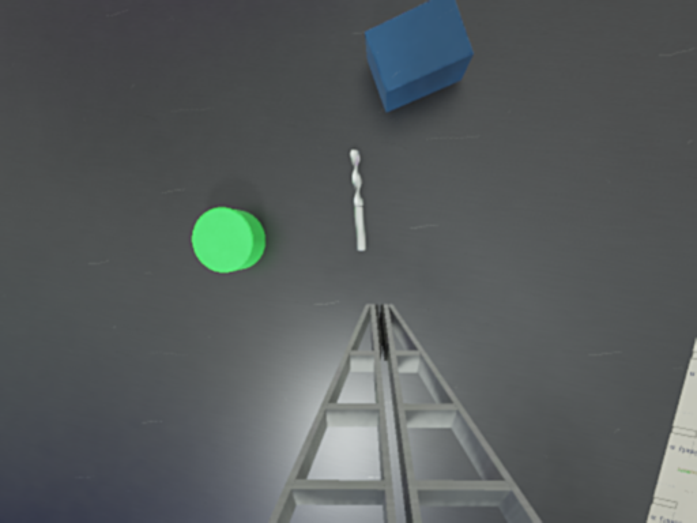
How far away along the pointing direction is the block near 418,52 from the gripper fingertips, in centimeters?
~12.9 centimeters
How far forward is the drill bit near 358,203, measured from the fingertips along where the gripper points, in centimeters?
~11.2 centimeters
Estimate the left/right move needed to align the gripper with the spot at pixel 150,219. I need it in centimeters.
left by 17.0 centimeters
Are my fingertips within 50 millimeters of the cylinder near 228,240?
no
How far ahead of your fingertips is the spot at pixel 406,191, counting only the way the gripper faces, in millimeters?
~117 millimeters
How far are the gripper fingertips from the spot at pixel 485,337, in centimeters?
~13.3 centimeters
